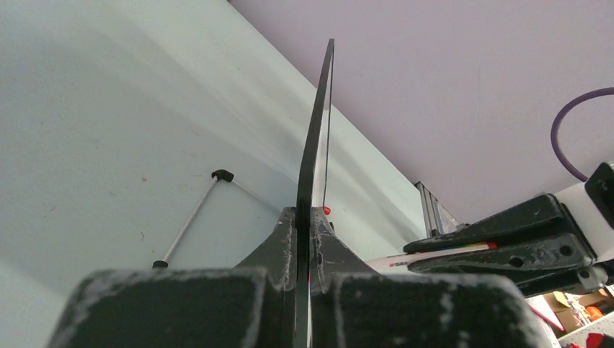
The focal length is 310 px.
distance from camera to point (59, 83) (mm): 286
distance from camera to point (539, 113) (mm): 745
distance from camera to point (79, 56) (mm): 322
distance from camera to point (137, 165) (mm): 290
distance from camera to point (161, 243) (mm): 259
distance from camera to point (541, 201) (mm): 255
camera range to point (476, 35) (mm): 704
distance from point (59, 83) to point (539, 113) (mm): 913
